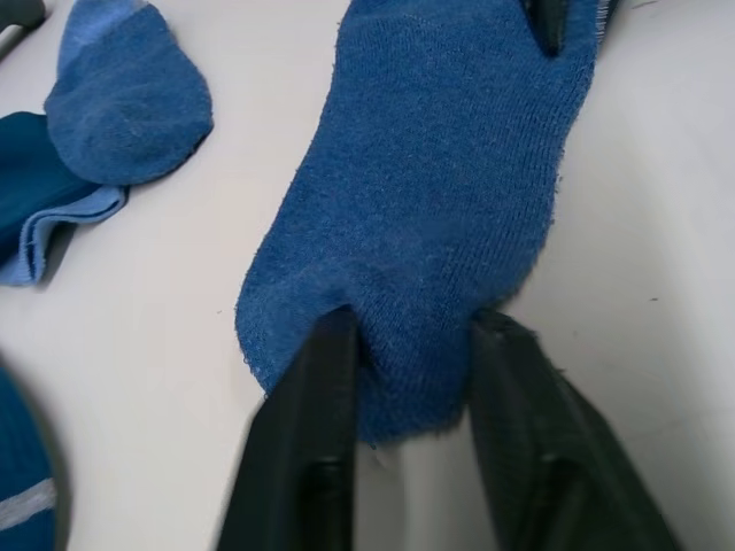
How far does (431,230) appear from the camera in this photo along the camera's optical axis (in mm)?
105

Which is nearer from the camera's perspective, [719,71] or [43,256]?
[719,71]

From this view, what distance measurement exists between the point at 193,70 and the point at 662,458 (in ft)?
0.78

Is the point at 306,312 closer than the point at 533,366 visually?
No

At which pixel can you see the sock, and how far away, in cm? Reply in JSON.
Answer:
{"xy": [436, 206], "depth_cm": 10.9}

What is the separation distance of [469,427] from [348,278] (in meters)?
0.04

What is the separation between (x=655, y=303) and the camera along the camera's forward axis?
0.09 m

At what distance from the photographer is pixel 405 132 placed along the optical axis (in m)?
0.12

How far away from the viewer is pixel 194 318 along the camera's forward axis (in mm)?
141

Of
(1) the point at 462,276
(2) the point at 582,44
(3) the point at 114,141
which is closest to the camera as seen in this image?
(1) the point at 462,276

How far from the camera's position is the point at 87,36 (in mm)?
293

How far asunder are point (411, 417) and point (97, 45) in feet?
1.02

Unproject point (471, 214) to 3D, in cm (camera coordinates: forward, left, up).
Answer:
(10.5, -2.4, 1.4)

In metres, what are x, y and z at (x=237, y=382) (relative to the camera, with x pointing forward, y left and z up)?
(0.119, 0.034, -0.029)

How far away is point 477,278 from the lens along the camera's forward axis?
96 mm

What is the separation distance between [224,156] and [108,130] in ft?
0.19

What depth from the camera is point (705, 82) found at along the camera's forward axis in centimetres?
10.1

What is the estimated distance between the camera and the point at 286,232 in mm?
127
